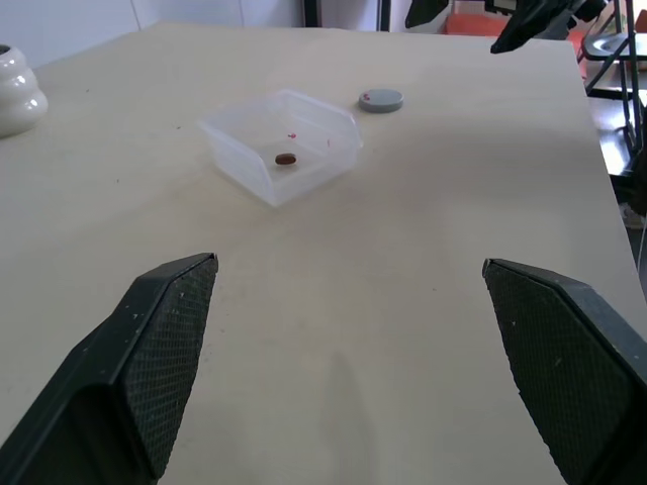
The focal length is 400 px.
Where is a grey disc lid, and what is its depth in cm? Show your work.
Location: (381, 101)
Edges: (358, 101), (402, 101)
Span in pixels = 402 - 358 = 44 px
Actual span ~ 5.2 cm
Distance from the camera = focal length * actual span / span in pixels = 400 * 5.2 / 44 = 47.3 cm
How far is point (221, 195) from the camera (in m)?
0.354
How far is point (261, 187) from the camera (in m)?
0.331
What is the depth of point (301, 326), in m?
0.240
